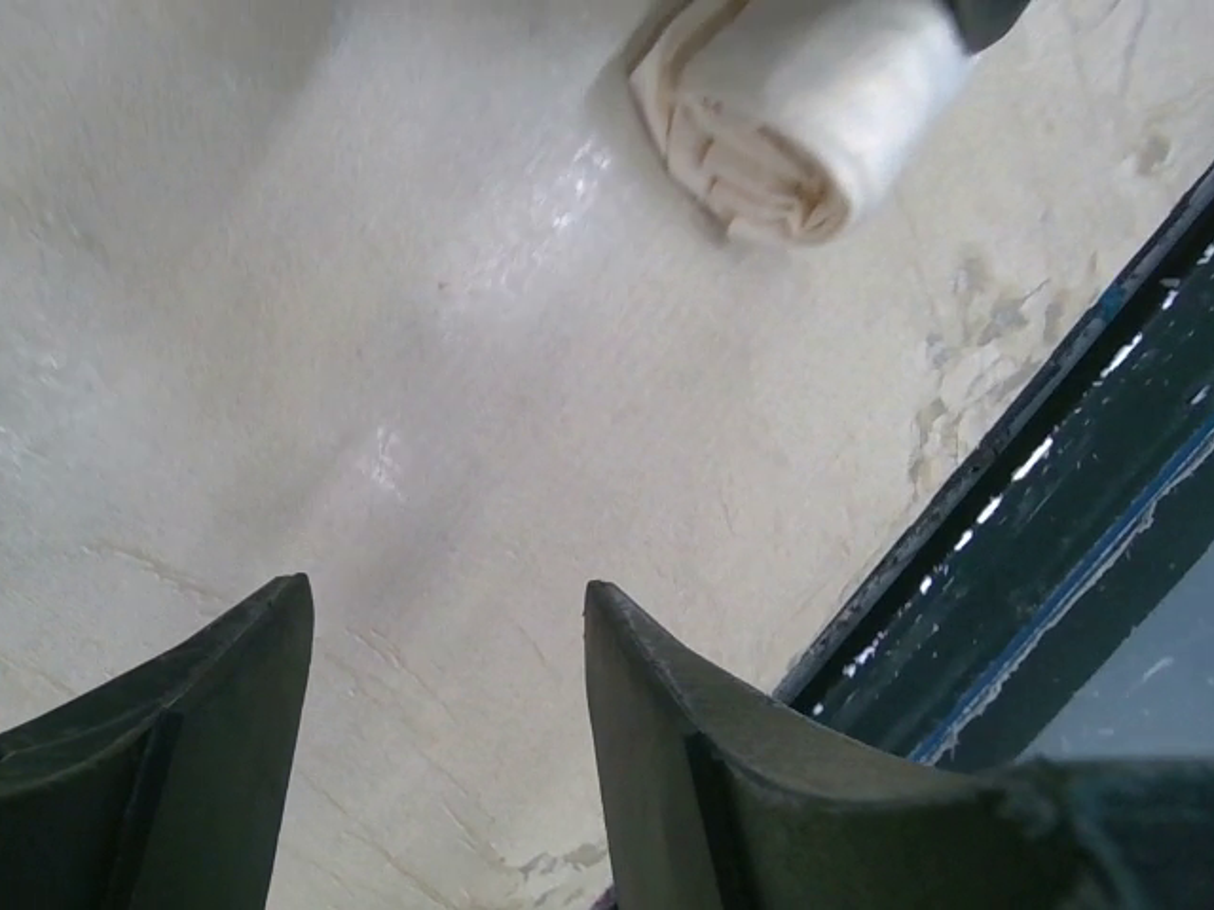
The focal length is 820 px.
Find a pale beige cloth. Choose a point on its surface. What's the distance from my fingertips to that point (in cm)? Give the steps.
Where the fingertips would meet: pixel (446, 594), depth ~ 14.8 cm
Pale beige cloth: pixel (791, 90), depth ~ 16.6 cm
Forward = object depth - fingertip depth = 16.6 - 14.8 = 1.8 cm
Right of the fingertips ~ 7.0 cm
Down from the fingertips ~ -10.0 cm
Straight-line distance = sqrt(forward**2 + right**2 + down**2) = sqrt(1.8**2 + 7.0**2 + (-10.0)**2) = 12.3 cm
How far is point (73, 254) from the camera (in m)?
0.17
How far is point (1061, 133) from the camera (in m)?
0.24
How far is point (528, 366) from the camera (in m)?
0.22
